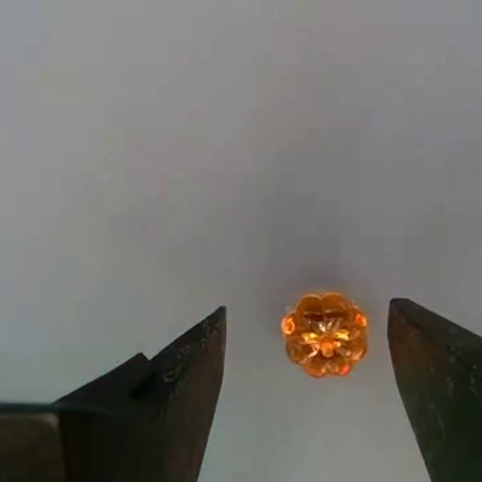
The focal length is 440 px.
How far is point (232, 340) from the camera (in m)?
0.129
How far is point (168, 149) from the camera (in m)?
0.120
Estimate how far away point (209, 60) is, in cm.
11.4
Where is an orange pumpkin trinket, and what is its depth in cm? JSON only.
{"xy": [324, 334], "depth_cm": 11.6}
